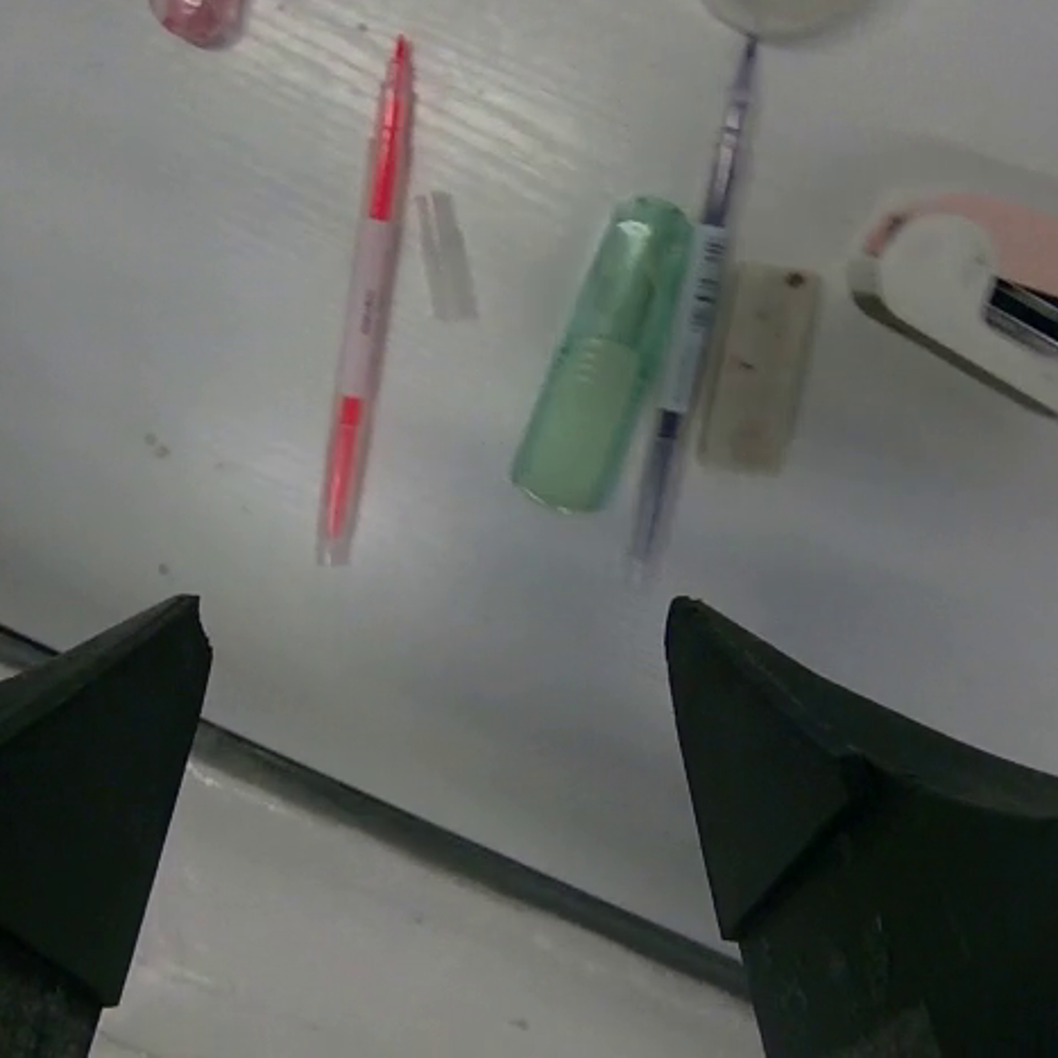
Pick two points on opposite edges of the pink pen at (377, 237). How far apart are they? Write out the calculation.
Real size ≈ 14.8 cm
Endpoints: (331, 565), (406, 38)
Size in pixels = √((406 − 331)² + (565 − 38)²) = 532 px
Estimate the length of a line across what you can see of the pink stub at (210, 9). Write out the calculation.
Real size ≈ 2.3 cm
Endpoints: (152, 9), (243, 9)
Size in pixels = 243 − 152 = 91 px
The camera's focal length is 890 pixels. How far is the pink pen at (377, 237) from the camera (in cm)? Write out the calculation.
Depth = focal length × real size ÷ size in pixels = 890 × 14.8 ÷ 532 = 24.8 cm
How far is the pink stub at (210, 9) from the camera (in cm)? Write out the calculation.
Depth = focal length × real size ÷ size in pixels = 890 × 2.3 ÷ 91 = 22.5 cm
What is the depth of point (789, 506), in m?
0.249
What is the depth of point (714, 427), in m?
0.236
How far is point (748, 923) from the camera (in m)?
0.109
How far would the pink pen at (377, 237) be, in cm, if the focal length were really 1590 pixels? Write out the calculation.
Depth = focal length × real size ÷ size in pixels = 1590 × 14.8 ÷ 532 = 44.2 cm
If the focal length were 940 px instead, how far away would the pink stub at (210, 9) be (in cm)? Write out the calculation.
Depth = focal length × real size ÷ size in pixels = 940 × 2.3 ÷ 91 = 23.8 cm
